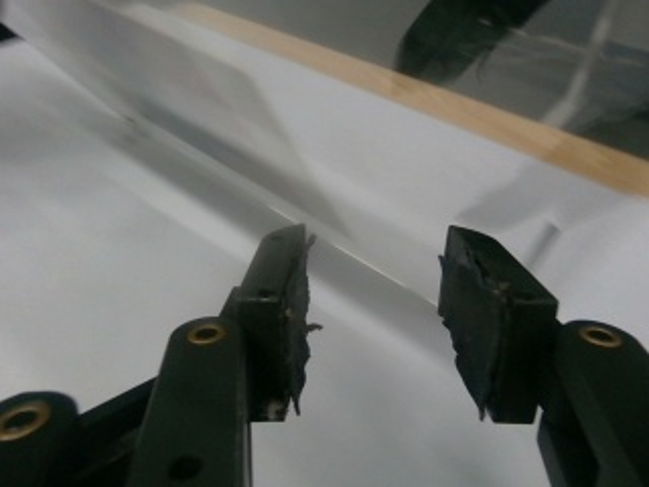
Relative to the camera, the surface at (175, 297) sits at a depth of 25.2 cm.
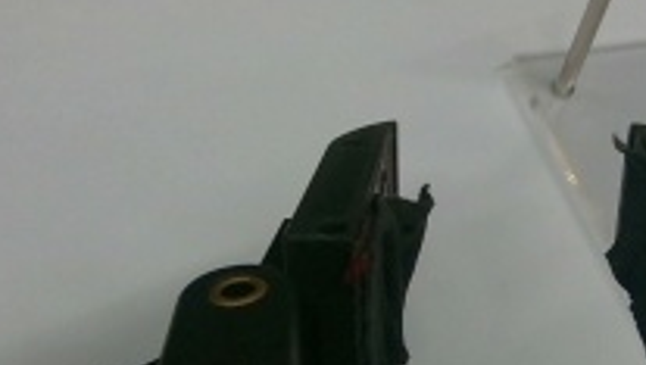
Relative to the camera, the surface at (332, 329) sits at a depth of 7.8 cm.
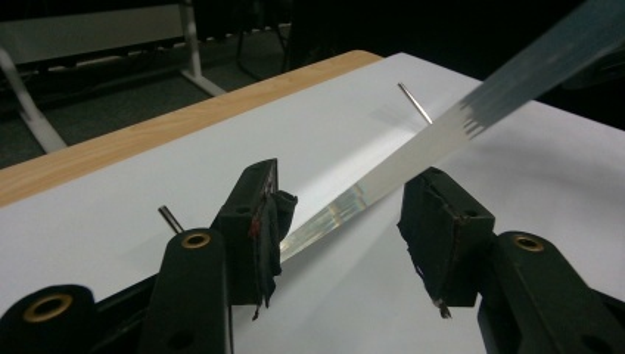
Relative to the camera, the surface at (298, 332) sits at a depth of 19.7 cm.
